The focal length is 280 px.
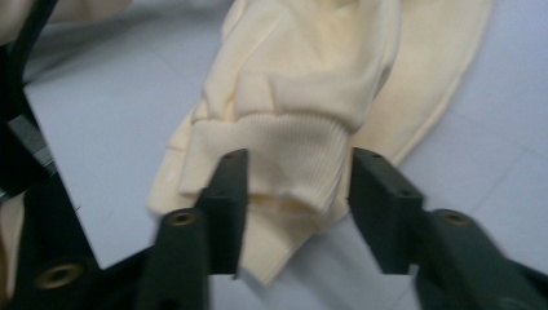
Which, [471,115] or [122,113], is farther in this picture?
[122,113]

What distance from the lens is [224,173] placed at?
85 mm

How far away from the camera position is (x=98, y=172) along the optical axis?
18.7 centimetres

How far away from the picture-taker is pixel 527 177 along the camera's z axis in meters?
0.136

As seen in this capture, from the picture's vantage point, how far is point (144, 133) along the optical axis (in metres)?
0.199

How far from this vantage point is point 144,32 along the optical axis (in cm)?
27.2

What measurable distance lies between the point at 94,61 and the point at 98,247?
186mm

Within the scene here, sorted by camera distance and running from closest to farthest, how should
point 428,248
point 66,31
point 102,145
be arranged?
1. point 428,248
2. point 102,145
3. point 66,31

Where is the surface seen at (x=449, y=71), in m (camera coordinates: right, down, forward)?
(0.107, -0.051, 0.170)

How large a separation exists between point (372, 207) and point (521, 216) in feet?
0.318

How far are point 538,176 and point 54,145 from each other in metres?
0.301

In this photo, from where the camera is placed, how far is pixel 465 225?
0.064 meters

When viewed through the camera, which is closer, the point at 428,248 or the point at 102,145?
the point at 428,248

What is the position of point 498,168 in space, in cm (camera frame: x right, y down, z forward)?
(11.4, 0.7, 14.1)

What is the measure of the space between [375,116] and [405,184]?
98 mm

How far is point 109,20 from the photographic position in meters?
0.298

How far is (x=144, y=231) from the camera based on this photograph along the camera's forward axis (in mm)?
158

